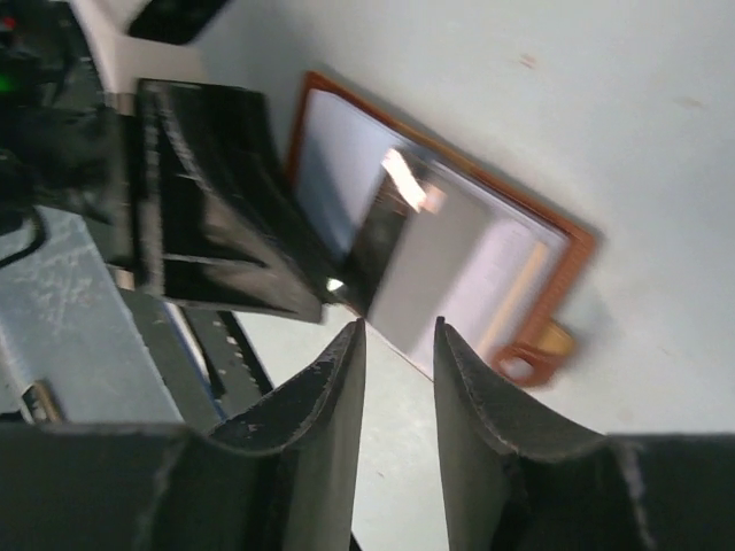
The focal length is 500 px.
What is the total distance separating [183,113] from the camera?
21.9 cm

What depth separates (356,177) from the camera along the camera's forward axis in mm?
236

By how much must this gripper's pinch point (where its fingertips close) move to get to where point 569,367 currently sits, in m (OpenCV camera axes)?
(0.075, 0.022, 0.052)

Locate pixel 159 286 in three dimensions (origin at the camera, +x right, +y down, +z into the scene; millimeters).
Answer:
(-100, 5, 245)

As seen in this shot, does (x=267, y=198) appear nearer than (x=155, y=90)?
No

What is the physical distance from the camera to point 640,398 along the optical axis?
186mm

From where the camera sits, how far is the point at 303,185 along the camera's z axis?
259mm

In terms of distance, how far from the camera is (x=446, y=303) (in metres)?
0.22

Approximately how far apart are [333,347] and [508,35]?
0.14m

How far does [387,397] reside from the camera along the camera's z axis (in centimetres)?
27.4

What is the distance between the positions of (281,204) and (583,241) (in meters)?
0.14

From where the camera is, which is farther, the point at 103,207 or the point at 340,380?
the point at 103,207

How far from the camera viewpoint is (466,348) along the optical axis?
11.9 cm

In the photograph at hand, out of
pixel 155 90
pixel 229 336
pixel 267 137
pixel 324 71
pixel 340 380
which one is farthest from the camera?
pixel 229 336

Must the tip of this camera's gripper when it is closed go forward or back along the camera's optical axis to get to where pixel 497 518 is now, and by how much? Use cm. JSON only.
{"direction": "back", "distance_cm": 9.6}

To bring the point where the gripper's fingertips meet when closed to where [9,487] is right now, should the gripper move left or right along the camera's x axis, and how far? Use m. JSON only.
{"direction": "left", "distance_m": 0.032}

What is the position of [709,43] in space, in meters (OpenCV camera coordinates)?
(0.106, -0.072, 0.145)

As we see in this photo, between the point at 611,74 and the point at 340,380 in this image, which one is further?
the point at 611,74

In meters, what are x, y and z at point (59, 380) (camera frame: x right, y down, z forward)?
(-0.358, 0.123, 0.599)

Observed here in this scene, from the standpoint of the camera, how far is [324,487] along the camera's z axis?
0.07 meters

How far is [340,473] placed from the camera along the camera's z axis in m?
0.08

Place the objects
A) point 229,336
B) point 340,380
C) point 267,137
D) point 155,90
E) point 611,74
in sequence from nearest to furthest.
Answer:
point 340,380, point 611,74, point 155,90, point 267,137, point 229,336

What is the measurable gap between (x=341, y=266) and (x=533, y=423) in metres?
0.19

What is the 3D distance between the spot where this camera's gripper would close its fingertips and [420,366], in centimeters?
9.5

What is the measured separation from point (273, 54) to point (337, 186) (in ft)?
0.27

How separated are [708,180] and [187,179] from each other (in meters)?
0.21

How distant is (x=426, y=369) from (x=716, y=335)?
0.12 m
